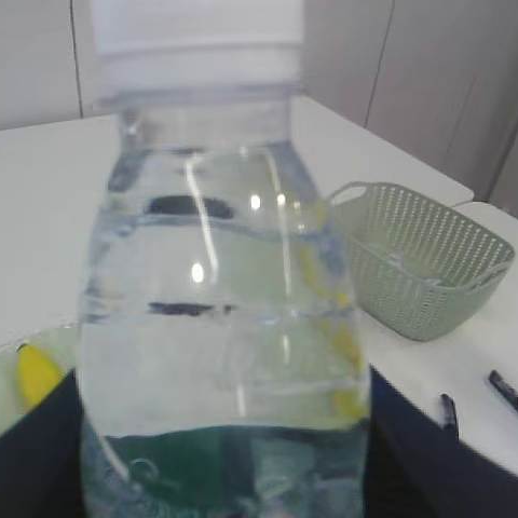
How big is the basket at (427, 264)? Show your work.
True size ≈ 20.6 cm
Edges: (332, 215), (482, 304)
Size in the image = √((482 - 332)² + (304 - 215)²) = 174 px
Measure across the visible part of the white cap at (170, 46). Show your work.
True size ≈ 4.8 cm
Edges: (97, 46), (300, 46)
Size in the image = 300 - 97 = 203 px
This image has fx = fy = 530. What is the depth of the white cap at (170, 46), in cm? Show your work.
Distance = focal length · true size / size in the image = 530 · 4.8 / 203 = 12.5 cm
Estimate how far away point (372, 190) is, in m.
0.718
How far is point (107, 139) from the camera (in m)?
1.011
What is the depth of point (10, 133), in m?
1.022
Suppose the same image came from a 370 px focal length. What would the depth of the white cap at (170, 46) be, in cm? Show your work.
Distance = focal length · true size / size in the image = 370 · 4.8 / 203 = 8.7 cm
